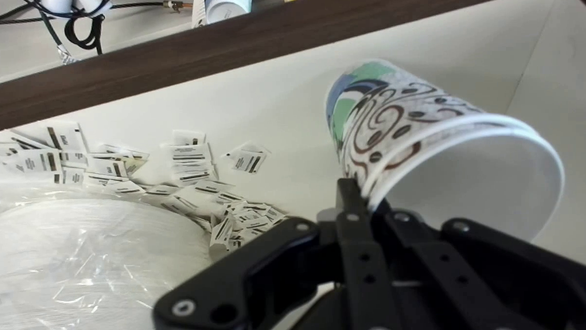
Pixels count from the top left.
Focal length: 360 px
The range from the camera to the spot at pixel column 294, row 121 is 29.1 centimeters.
The range from the camera to the spot at pixel column 266, row 307 is 10.4 centimeters.
The range from the camera to the spot at pixel column 147, row 133 is 28.1 centimeters.
